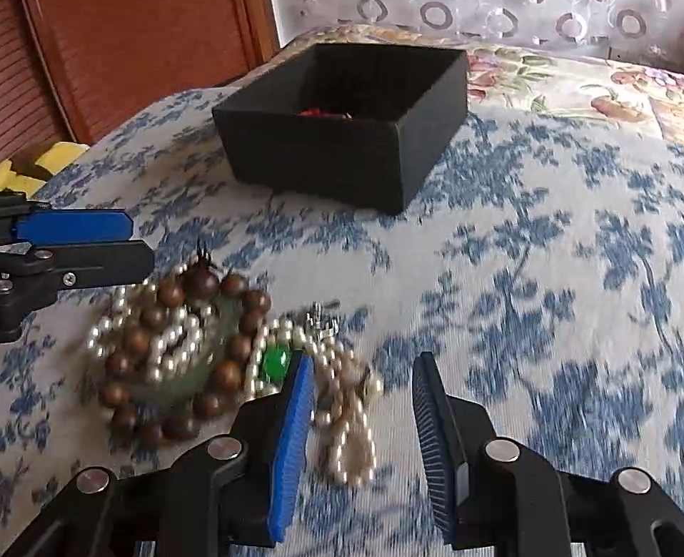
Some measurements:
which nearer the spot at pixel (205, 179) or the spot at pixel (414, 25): the spot at pixel (205, 179)
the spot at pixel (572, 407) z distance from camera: 5.8 in
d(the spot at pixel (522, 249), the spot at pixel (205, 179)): 8.8 in
